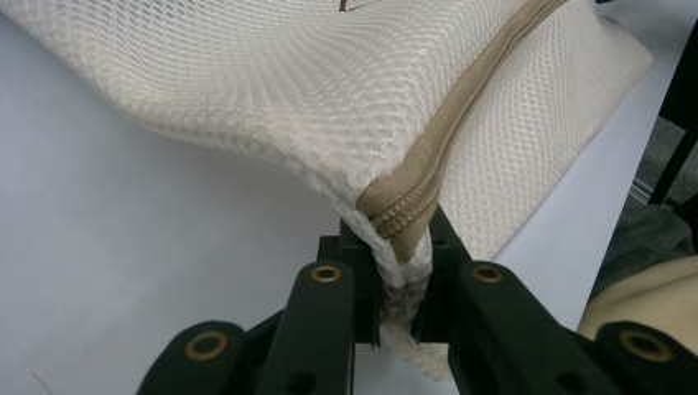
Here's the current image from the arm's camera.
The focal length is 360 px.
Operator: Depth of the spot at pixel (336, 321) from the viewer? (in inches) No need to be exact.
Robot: Approx. 2 in.
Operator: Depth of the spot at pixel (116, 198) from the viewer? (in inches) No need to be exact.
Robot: Approx. 5 in.
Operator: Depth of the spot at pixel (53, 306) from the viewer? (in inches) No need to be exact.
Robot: Approx. 4 in.
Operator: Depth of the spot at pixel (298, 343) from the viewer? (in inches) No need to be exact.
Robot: Approx. 2 in.
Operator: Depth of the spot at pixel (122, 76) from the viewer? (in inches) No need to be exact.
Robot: Approx. 4 in.
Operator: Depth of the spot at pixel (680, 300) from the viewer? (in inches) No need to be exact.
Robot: Approx. 8 in.
